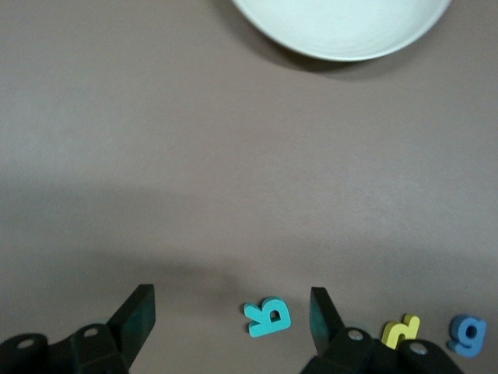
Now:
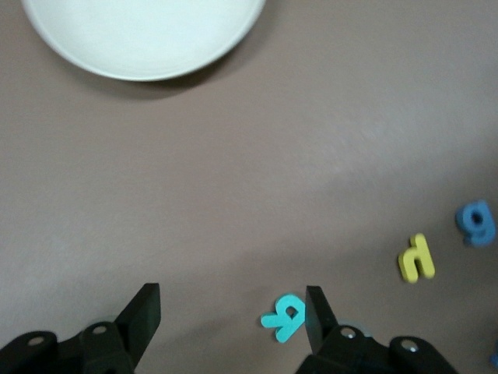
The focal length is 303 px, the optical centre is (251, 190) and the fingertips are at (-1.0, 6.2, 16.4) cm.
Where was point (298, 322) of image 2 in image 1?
[276, 327]
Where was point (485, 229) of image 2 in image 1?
[472, 344]
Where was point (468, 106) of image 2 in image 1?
out of view
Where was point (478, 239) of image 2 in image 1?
[462, 349]
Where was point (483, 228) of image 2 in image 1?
[471, 343]
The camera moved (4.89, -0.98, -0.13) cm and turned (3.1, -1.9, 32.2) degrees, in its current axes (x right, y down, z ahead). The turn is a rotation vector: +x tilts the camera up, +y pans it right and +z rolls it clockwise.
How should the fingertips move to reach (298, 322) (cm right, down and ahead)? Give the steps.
Same point in image 1: (276, 327)
Lens distortion: small
Corrected for the turn = (276, 327) rotated by (-3.1, 1.9, -32.2) degrees = (362, 309)
Parallax in x = 362 − 298 = 64 px
Pixels from centre = 362 − 251 = 111 px
Depth = (focal length × move right − pixels from centre × move ahead) / parallax = (303 × 4.89 − 111 × (-0.13)) / 64 = (1481.67 − (-14.43)) / 64 = 1496.1 / 64 = 23.4 cm
Right of the camera = (x − centre x) × depth / focal length = (298 − 251) × 23.4 / 303 = 3.6 cm
Down from the camera = (y − centre y) × depth / focal length = (322 − 190) × 23.4 / 303 = 10.2 cm
Offset = (right, down, depth) − fingertips = (3.6, 10.2, 23.4) − (-1.0, 6.2, 16.4) = (4.6, 4.0, 7.0) cm
If I closed now, would that point be between the fingertips? no
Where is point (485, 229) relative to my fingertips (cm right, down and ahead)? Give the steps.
Same point in image 1: (472, 344)
Lens distortion: small
Corrected for the turn = (472, 344) rotated by (-3.1, 1.9, -32.2) degrees = (547, 216)
Parallax in x = 547 − 485 = 62 px
Pixels from centre = 547 − 251 = 296 px
Depth = (focal length × move right − pixels from centre × move ahead) / parallax = (303 × 4.89 − 296 × (-0.13)) / 62 = (1481.67 − (-38.48)) / 62 = 1520.15 / 62 = 24.5 cm
Right of the camera ≈ 19.2 cm
Down from the camera ≈ 3.2 cm
Offset = (right, down, depth) − fingertips = (19.2, 3.2, 24.5) − (-1.0, 6.2, 16.4) = (20.2, -3.0, 8.1) cm
If I closed now, would that point be between the fingertips? no
